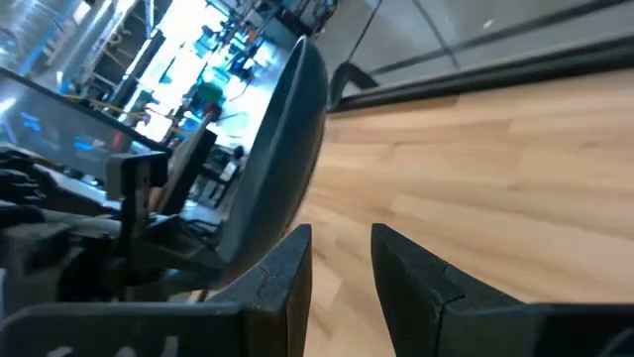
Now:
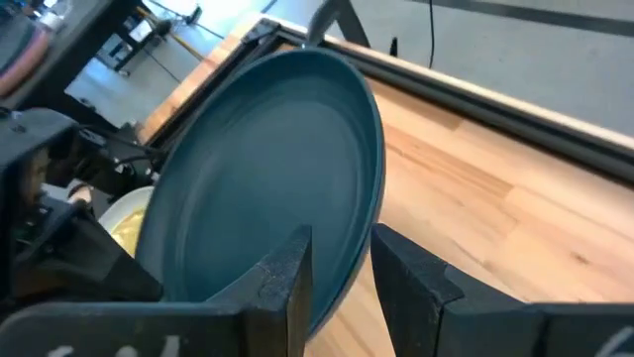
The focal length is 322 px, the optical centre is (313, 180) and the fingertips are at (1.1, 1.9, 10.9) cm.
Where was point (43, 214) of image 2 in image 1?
[151, 220]
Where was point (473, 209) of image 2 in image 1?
[481, 152]
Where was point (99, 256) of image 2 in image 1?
[186, 248]
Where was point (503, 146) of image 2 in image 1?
[497, 96]
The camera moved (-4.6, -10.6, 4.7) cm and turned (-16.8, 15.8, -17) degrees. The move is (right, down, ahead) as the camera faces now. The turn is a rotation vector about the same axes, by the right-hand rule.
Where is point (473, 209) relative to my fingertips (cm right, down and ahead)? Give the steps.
In image 1: (481, 152)
Lens distortion: small
With the camera's turn undone = (481, 152) rotated by (16.8, -15.8, 17) degrees = (400, 97)
Disparity in y = 97 - 209 = -112 px
Pixels from centre = 97 - 180 = -83 px
Depth = (focal length * move down - pixels from centre * move ahead) / disparity = (322 * (-10.6) - (-83) * 4.7) / (-112) = (-3413.2 - (-390.1)) / (-112) = -3023.1 / (-112) = 27.0 cm
Right of the camera = (x - centre x) * depth / focal length = (473 - 313) * 27.0 / 322 = 13.4 cm
Down from the camera = (y - centre y) * depth / focal length = (209 - 180) * 27.0 / 322 = 2.4 cm
Offset = (right, down, depth) - fingertips = (13.4, 2.4, 27.0) - (1.1, 1.9, 10.9) = (12.3, 0.5, 16.1) cm
Between the fingers? no
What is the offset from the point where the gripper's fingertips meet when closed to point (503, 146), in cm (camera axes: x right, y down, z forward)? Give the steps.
In image 1: (497, 96)
Lens distortion: small
With the camera's turn undone = (497, 96) rotated by (16.8, -15.8, 17) degrees = (434, 49)
Disparity in y = 49 - 146 = -97 px
Pixels from centre = 49 - 180 = -131 px
Depth = (focal length * move down - pixels from centre * move ahead) / disparity = (322 * (-10.6) - (-131) * 4.7) / (-97) = (-3413.2 - (-615.7)) / (-97) = -2797.5 / (-97) = 28.8 cm
Right of the camera ~ 17.2 cm
Down from the camera ~ -3.1 cm
Offset = (right, down, depth) - fingertips = (17.2, -3.1, 28.8) - (1.1, 1.9, 10.9) = (16.1, -5.0, 17.9) cm
Between the fingers? no
